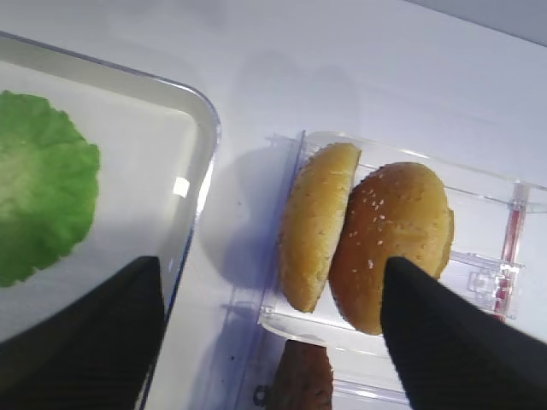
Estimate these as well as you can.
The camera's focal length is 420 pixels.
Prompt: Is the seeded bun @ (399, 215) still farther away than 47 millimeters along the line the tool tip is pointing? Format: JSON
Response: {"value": true}

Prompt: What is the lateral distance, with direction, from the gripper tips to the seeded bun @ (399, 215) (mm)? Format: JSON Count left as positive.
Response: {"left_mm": -60}

